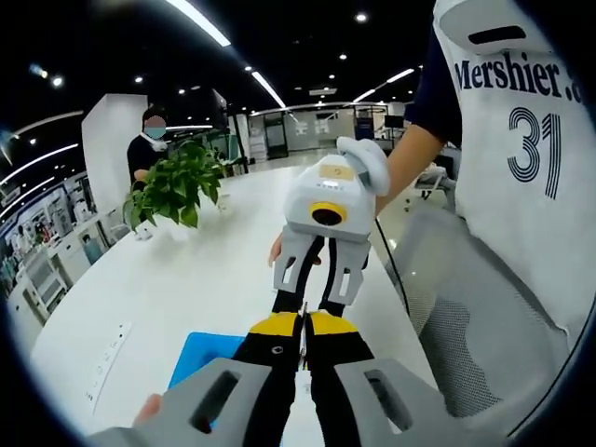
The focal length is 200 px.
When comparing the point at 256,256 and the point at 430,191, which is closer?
the point at 256,256

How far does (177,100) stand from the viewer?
3.023 metres

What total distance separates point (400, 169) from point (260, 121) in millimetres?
6244

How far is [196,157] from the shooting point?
58.8cm

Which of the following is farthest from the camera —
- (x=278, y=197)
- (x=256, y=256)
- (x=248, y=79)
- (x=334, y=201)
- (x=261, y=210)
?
(x=248, y=79)

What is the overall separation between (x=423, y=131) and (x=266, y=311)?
41.5 cm

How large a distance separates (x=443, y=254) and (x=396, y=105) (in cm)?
657.0

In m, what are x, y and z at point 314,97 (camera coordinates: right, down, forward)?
(0.447, -3.819, 4.967)

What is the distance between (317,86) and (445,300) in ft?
18.521

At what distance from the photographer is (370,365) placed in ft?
0.174

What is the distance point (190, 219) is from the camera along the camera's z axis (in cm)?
55.7

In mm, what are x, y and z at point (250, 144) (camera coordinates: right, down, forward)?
(-1534, -2544, 5733)

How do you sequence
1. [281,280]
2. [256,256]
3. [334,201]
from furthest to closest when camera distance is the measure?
[256,256], [281,280], [334,201]

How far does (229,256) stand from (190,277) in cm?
12.7

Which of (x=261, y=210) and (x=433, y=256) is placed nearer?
(x=433, y=256)

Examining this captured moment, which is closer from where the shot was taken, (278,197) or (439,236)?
(439,236)

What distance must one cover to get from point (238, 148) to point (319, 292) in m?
1.701

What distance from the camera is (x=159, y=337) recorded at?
0.265 metres

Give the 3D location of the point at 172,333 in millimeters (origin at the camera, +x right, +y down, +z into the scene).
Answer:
(-247, 212, 279)

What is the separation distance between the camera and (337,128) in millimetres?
5424

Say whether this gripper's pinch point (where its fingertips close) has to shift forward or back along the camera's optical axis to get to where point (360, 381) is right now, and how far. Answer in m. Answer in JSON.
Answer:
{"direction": "back", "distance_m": 0.071}

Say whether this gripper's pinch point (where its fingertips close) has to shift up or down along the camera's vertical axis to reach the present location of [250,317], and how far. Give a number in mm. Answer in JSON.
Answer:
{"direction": "down", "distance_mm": 111}

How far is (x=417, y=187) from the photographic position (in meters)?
1.960

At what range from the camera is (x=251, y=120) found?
5.441 m

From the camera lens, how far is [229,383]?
47 millimetres

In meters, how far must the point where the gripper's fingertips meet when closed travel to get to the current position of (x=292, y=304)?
0.053

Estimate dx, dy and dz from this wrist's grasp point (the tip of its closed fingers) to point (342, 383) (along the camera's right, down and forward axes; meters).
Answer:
(0.010, -0.010, -0.071)
